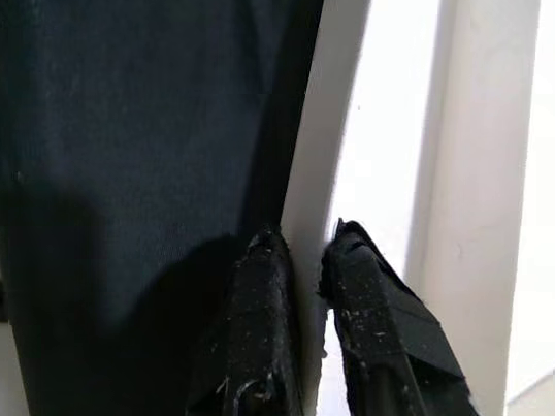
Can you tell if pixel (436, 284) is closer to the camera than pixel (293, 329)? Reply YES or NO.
NO

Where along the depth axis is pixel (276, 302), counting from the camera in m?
~0.071 m

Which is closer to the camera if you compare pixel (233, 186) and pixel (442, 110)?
pixel (233, 186)

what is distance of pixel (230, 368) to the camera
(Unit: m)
~0.062 m

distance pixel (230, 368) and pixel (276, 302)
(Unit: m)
~0.014 m

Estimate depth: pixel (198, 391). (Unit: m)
~0.063 m

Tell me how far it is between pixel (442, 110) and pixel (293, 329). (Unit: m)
~0.130 m

